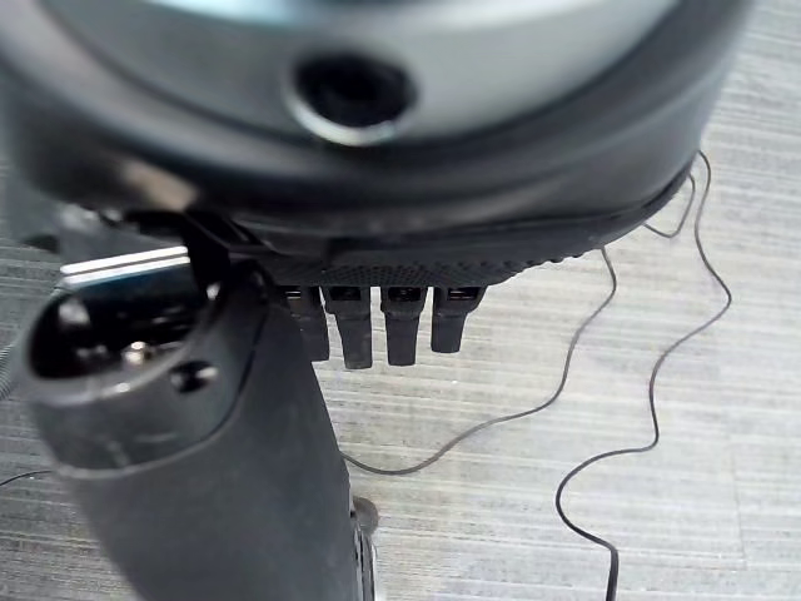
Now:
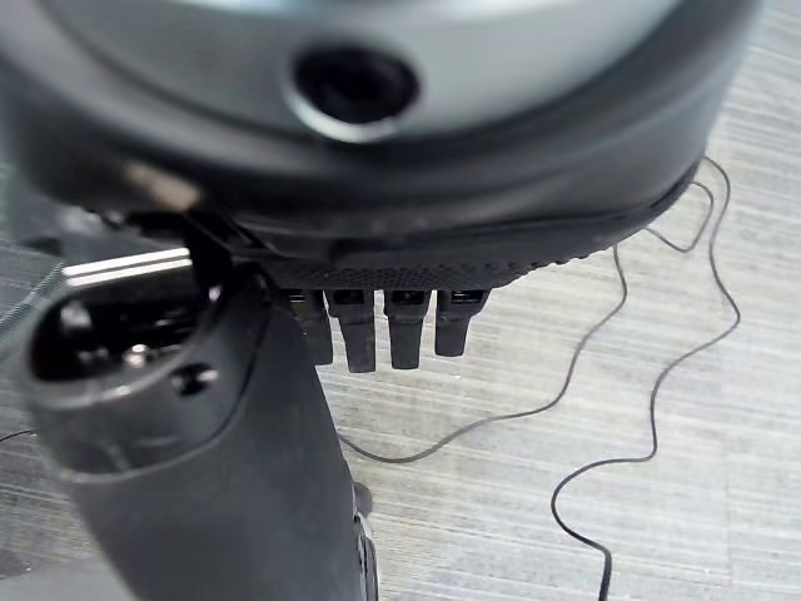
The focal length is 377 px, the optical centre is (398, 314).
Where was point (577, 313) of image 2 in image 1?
[569, 307]
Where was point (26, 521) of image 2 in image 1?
[30, 565]
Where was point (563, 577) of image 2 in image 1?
[577, 576]
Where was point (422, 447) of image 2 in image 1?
[424, 456]
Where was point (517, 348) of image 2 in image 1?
[511, 348]
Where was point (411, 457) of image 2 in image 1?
[413, 467]
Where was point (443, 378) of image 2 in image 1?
[440, 385]
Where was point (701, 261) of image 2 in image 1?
[688, 244]
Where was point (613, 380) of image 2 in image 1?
[610, 371]
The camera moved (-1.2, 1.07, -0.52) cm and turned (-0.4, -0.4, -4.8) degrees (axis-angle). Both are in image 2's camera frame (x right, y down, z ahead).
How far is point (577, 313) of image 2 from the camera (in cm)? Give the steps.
Match in image 1: (569, 307)
Lens distortion: small
Without the rotation = (569, 307) rotated by (0.4, 0.4, 4.8) degrees = (572, 319)
Shift in y = 319 - 313 = 6 px, too small to triangulate
Depth ≈ 69.3 cm
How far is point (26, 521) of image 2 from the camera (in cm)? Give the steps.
Match in image 1: (30, 565)
Lens distortion: small
Without the rotation = (30, 565) rotated by (0.4, 0.4, 4.8) degrees = (17, 528)
Shift in x = 17 - 26 = -9 px, too small to triangulate
Depth ≈ 55.2 cm
